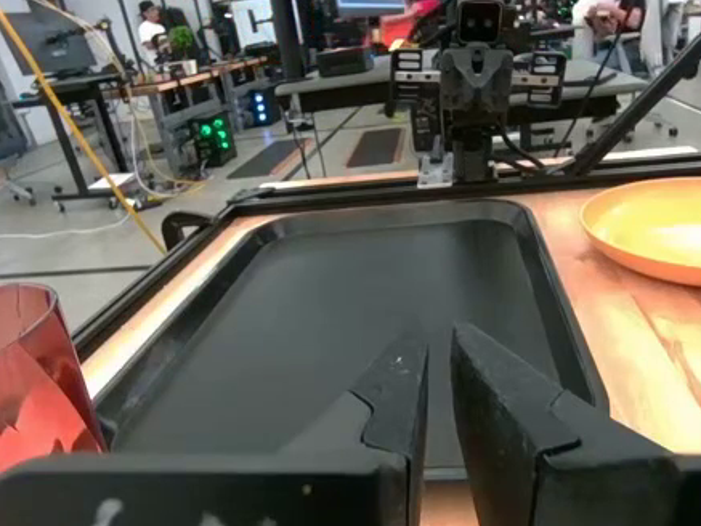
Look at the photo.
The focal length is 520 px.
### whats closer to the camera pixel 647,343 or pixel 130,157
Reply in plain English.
The closer one is pixel 647,343.

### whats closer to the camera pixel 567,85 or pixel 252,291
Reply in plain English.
The closer one is pixel 252,291.

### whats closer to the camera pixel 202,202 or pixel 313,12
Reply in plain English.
The closer one is pixel 313,12.

